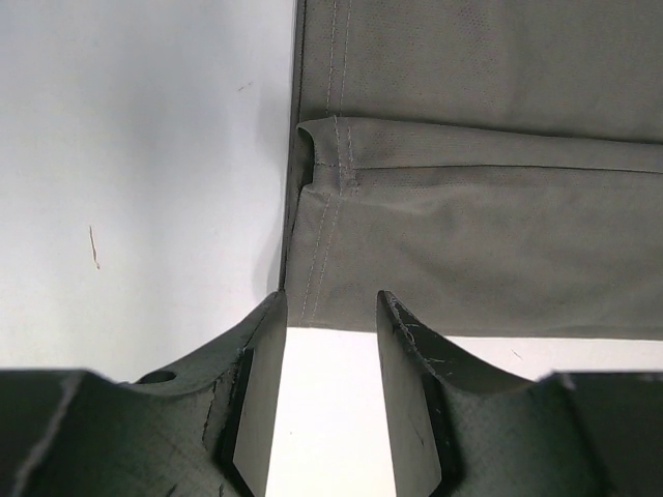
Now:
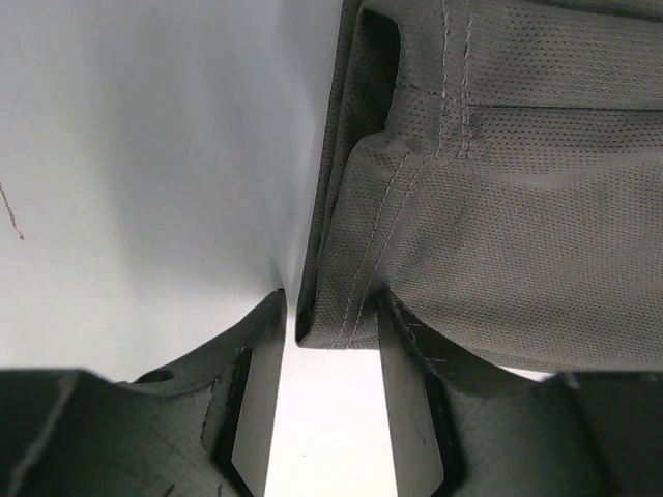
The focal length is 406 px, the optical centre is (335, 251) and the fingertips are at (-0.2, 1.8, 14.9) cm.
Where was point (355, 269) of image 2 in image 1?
[310, 266]
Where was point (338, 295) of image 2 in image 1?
[301, 283]
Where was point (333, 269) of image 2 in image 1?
[296, 267]
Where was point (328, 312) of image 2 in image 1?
[298, 295]
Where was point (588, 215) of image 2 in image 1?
[442, 225]
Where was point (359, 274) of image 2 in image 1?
[313, 269]
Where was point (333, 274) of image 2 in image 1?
[297, 270]
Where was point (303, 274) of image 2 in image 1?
[279, 273]
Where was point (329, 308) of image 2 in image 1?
[298, 292]
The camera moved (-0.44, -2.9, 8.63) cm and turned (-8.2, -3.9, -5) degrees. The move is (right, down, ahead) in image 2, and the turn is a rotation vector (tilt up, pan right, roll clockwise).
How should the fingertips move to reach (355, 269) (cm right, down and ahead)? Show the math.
In image 1: (310, 266)
Lens distortion: small
Without the rotation = (310, 266) rotated by (8.2, 3.9, 5) degrees = (339, 207)
Parallax in y = 207 - 269 = -62 px
Pixels from centre = 207 - 251 = -44 px
Depth = (focal length × move down - pixels from centre × move ahead) / parallax = (406 × (-2.9) - (-44) × 8.63) / (-62) = (-1177.4 - (-379.72)) / (-62) = -797.68 / (-62) = 12.9 cm
Right of the camera = (x - centre x) × depth / focal length = (355 - 335) × 12.9 / 406 = 0.6 cm
Down from the camera = (y - centre y) × depth / focal length = (269 - 251) × 12.9 / 406 = 0.6 cm
From the fingertips = (right, down, depth) - fingertips = (0.6, 0.6, 12.9) - (-0.2, 1.8, 14.9) = (0.8, -1.2, -2.0) cm
Between the fingers? no
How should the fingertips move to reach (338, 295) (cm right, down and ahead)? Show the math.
In image 1: (301, 283)
Lens distortion: small
Without the rotation = (301, 283) rotated by (8.2, 3.9, 5) degrees = (329, 223)
Parallax in y = 223 - 295 = -72 px
Pixels from centre = 223 - 251 = -28 px
Depth = (focal length × move down - pixels from centre × move ahead) / parallax = (406 × (-2.9) - (-28) × 8.63) / (-72) = (-1177.4 - (-241.64)) / (-72) = -935.76 / (-72) = 13.0 cm
Right of the camera = (x - centre x) × depth / focal length = (338 - 335) × 13.0 / 406 = 0.1 cm
Down from the camera = (y - centre y) × depth / focal length = (295 - 251) × 13.0 / 406 = 1.4 cm
From the fingertips = (right, down, depth) - fingertips = (0.1, 1.4, 13.0) - (-0.2, 1.8, 14.9) = (0.3, -0.4, -1.9) cm
Between the fingers? maybe
